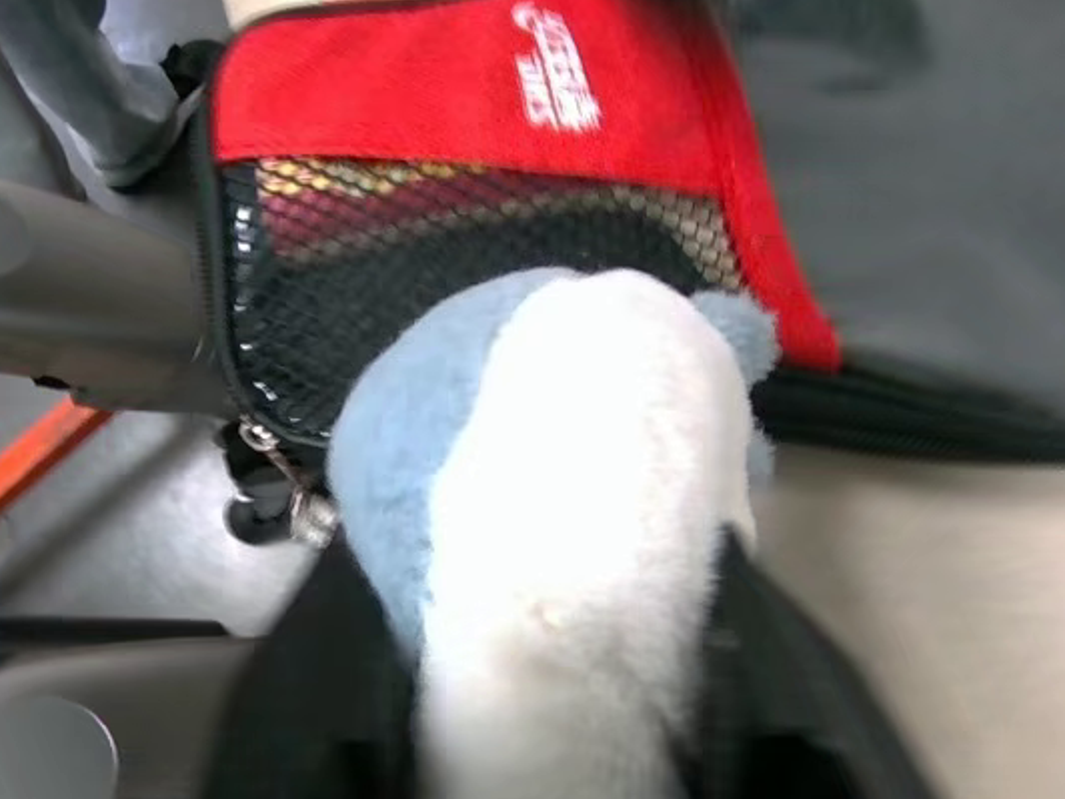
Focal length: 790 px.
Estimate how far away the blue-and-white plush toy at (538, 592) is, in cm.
6.7
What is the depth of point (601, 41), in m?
0.19
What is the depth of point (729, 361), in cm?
8.0
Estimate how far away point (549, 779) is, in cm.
6.0
